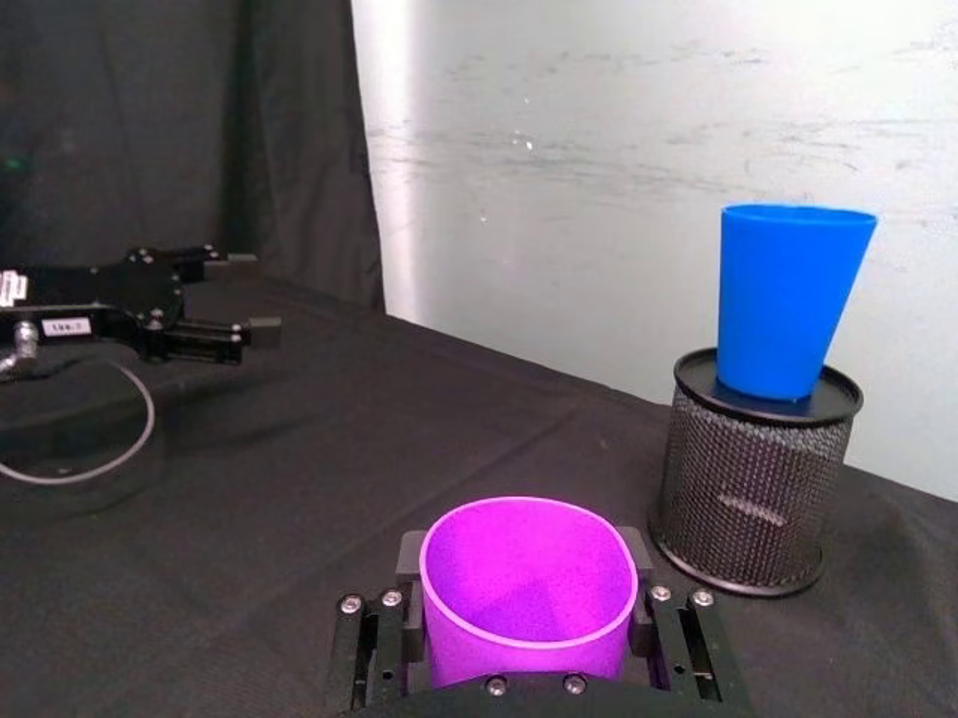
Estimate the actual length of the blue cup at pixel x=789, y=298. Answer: I make the blue cup at pixel x=789, y=298 about 95 millimeters.
